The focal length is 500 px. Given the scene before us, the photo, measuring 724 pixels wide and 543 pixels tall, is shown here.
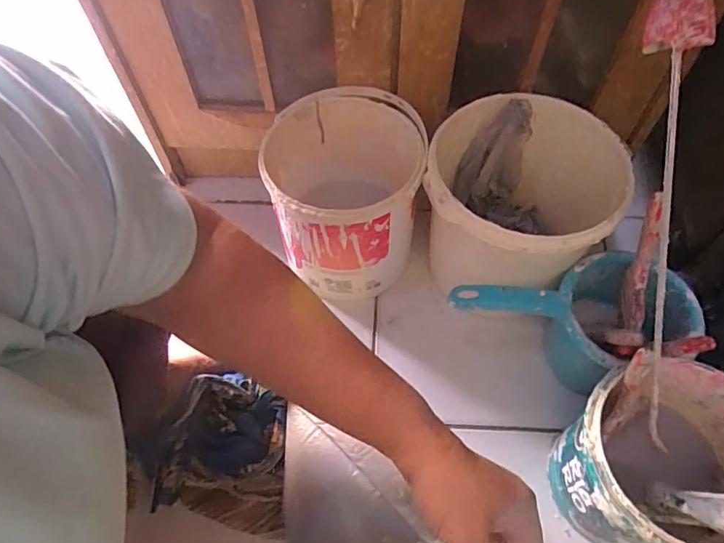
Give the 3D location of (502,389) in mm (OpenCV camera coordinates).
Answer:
(171, 144, 591)

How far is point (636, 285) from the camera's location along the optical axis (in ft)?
1.630

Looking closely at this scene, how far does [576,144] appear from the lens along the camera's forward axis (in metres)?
0.581

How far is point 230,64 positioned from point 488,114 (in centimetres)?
30.2

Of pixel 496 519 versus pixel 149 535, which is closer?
pixel 496 519

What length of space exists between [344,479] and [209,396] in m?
0.186

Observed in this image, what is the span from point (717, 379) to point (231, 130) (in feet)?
1.995

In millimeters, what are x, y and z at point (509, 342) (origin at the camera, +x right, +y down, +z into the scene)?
(184, 89, 611)

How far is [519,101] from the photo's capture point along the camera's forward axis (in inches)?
21.58

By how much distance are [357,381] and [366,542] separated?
0.184 m

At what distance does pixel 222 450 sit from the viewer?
528 millimetres

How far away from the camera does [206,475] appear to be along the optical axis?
51.9cm

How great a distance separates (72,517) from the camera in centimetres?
21.8

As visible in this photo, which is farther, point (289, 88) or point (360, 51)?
point (289, 88)

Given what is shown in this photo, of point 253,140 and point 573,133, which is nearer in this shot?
point 573,133

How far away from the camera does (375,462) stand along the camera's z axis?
1.478 feet

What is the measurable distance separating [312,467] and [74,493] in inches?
11.40

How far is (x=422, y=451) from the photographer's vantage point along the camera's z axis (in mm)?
313

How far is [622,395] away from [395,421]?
0.263 meters

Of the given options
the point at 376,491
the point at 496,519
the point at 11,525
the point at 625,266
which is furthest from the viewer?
the point at 625,266

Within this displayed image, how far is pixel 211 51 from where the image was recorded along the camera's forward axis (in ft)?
1.912

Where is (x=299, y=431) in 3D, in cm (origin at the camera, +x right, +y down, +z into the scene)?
(-6.5, 16.8, 51.4)

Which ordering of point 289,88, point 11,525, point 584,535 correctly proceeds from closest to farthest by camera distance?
point 11,525 < point 584,535 < point 289,88
